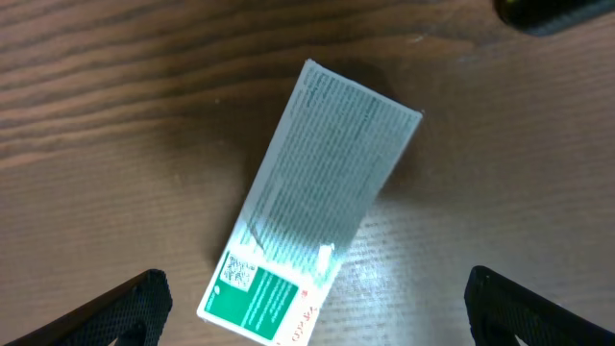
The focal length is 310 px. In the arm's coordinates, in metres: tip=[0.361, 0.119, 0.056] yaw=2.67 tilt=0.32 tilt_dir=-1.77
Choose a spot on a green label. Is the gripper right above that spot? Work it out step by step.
Green label: at (251, 298)
Spot straight below the gripper: (314, 244)
Gap right in the picture ≈ -0.028 m
Gap up in the picture ≈ -0.027 m
Picture right, in the arm's axes = (cos(yaw), sin(yaw)) = (cos(2.67), sin(2.67)) = (-0.891, 0.454)
Picture up, in the arm's axes = (-sin(yaw), cos(yaw)) = (-0.454, -0.891)
Move = gap right · picture right + gap up · picture up = -0.028 · (-0.891, 0.454) + (-0.027) · (-0.454, -0.891) = (0.037, 0.011) m
Target = tip + move = (0.361, 0.119) + (0.037, 0.011) = (0.398, 0.130) m
Distance to move = √(0.037² + 0.011²) = 0.039 m
Lined up (within 0.02 m)? 0.039 ≥ 0.02, so no
